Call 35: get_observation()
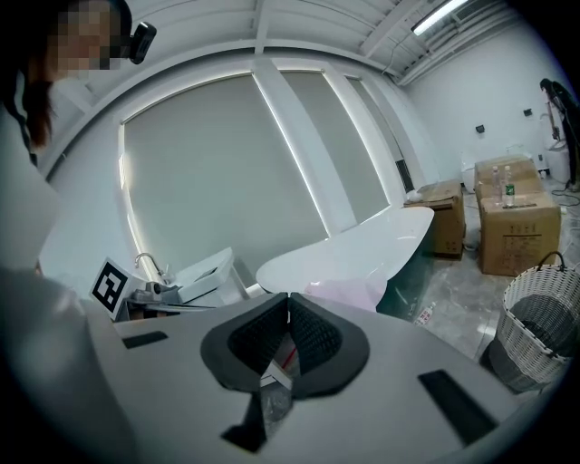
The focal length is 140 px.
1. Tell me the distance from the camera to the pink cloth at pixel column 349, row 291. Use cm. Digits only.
28.5
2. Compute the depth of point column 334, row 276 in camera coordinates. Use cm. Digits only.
95.1
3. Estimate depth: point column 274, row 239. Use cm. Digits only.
110.0
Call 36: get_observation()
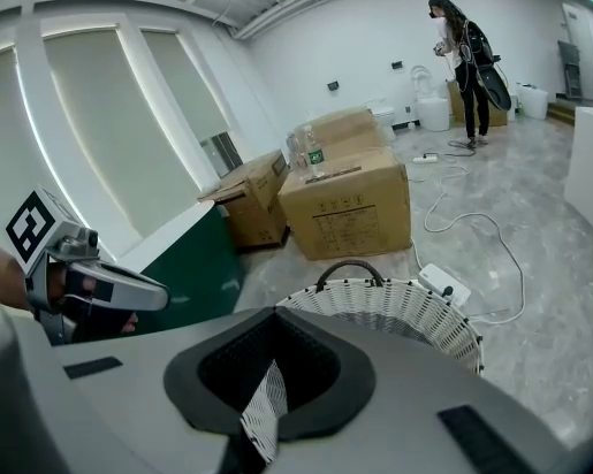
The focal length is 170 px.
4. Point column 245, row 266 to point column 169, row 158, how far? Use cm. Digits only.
118.0
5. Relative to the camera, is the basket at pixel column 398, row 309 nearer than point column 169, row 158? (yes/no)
yes
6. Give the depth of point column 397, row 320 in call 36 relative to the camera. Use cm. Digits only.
37.3
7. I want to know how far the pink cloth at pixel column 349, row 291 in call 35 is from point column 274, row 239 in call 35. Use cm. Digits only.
86.1
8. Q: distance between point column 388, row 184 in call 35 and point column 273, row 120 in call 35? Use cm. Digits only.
146.7
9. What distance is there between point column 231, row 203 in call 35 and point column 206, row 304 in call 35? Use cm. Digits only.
78.5
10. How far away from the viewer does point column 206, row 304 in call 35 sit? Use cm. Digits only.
40.1
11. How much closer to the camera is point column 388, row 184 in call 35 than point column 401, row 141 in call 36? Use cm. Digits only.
56.7
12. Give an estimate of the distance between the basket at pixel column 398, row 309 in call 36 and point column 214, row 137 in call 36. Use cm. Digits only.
245.7
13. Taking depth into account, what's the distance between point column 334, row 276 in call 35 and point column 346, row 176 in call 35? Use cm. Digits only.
100.2
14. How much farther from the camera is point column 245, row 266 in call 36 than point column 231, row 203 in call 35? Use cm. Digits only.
15.7
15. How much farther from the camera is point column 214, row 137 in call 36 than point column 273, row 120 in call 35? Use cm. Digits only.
76.2
